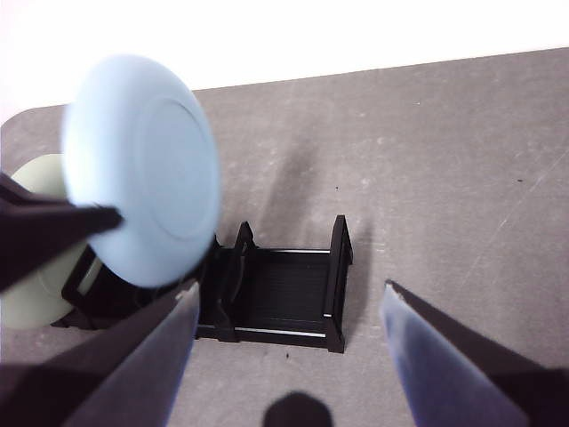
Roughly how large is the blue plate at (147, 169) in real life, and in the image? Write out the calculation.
True span ≈ 16.5 cm
Opposite edges: (112, 56), (169, 284)
Apparent span = sqrt((169 - 112)^2 + (284 - 56)^2) = 235 px
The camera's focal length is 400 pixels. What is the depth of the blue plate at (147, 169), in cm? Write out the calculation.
Depth = focal length * true span / apparent span = 400 * 16.5 / 235 = 28.1 cm
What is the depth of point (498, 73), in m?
0.634
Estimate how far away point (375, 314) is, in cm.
42.5
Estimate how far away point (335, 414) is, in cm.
37.2
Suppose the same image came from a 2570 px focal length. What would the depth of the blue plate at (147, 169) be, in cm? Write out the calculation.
Depth = focal length * true span / apparent span = 2570 * 16.5 / 235 = 180.4 cm
